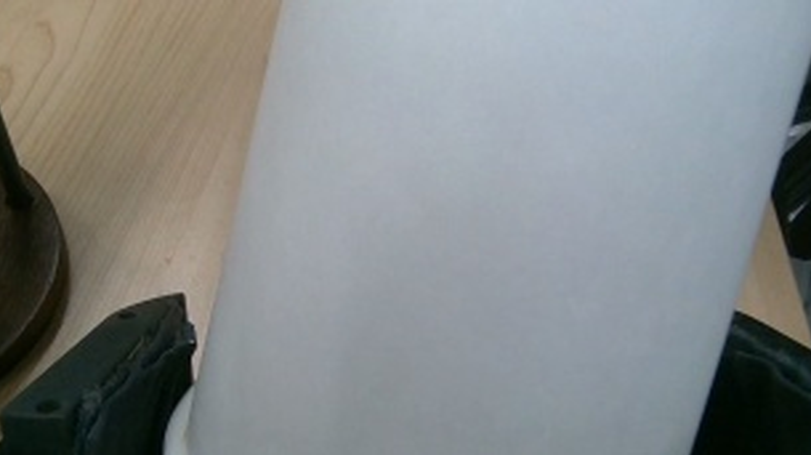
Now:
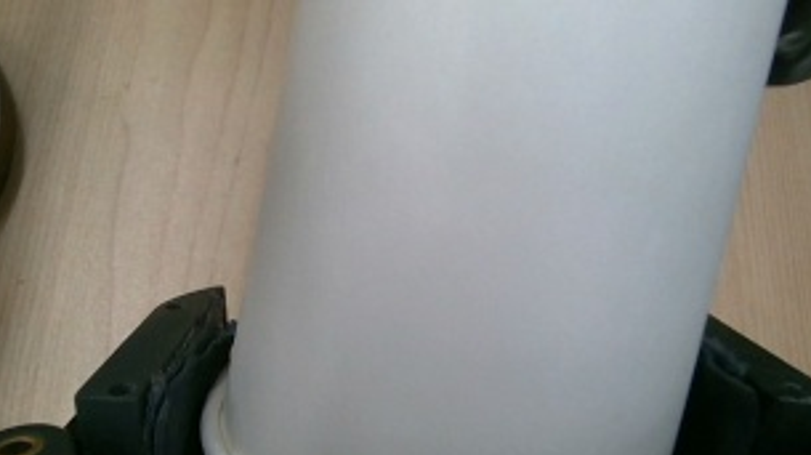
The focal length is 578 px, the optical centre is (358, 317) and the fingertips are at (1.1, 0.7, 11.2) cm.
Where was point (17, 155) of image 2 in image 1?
[60, 310]
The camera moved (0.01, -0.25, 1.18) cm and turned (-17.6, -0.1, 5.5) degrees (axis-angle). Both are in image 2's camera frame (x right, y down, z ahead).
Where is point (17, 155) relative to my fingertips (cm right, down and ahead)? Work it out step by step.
Match in image 1: (60, 310)
Lens distortion: small
Without the rotation = (60, 310) rotated by (17.6, 0.1, -5.5) degrees = (40, 157)
Shift in x = 40 - 17 = 23 px
Pixels from centre = 40 - 358 = -318 px
Depth = (focal length * move right - pixels from centre * move ahead) / shift = (578 * 0.01 - (-318) * 1.18) / 23 = (5.78 - (-375.24)) / 23 = 381.02 / 23 = 16.6 cm
Right of the camera = (x - centre x) * depth / focal length = (17 - 358) * 16.6 / 578 = -9.8 cm
Down from the camera = (y - centre y) * depth / focal length = (155 - 317) * 16.6 / 578 = -4.7 cm
From the fingertips = (right, down, depth) - fingertips = (-9.8, -4.7, 16.6) - (1.1, 0.7, 11.2) = (-10.9, -5.4, 5.4) cm
Between the fingers? no
